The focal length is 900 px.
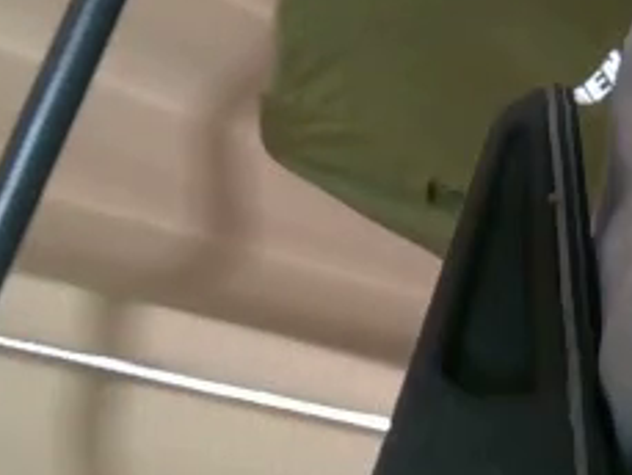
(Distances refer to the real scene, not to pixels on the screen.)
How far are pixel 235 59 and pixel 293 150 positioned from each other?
0.251 feet

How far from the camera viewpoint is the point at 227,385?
2.190ft

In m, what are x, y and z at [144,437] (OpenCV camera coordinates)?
(-0.112, 0.135, 0.672)

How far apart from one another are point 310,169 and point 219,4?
0.132 m

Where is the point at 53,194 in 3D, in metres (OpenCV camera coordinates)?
(-0.168, -0.030, 0.649)

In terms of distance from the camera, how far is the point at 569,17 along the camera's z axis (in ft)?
1.820

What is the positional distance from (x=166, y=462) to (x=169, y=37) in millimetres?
297

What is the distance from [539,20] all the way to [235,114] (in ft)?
0.762

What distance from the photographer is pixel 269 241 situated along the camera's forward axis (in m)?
0.738

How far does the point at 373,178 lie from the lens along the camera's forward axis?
68.2cm

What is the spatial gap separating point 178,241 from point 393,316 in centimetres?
19.0

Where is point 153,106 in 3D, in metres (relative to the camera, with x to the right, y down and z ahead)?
(-0.107, -0.090, 0.648)

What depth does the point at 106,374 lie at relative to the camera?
634 millimetres

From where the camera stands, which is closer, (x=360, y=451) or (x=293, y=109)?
(x=293, y=109)

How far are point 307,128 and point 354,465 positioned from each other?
0.281 m

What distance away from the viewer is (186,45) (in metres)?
0.648

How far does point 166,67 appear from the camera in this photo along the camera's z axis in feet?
2.118

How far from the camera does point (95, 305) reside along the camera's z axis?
0.610 meters

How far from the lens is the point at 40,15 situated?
0.605 meters
